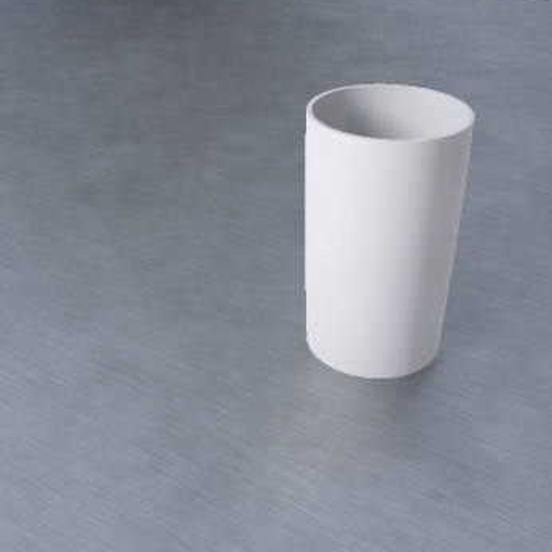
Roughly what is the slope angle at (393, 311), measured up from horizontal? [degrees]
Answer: 88 deg.
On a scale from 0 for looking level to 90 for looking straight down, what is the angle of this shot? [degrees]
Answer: 31 deg.
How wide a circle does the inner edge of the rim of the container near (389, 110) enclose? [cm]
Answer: 5.8 centimeters.
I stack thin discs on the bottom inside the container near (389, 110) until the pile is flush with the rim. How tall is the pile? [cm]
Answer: 9.8 centimeters.
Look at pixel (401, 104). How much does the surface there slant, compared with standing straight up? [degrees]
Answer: 0 deg.
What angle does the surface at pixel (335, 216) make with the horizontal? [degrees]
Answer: 89 deg.
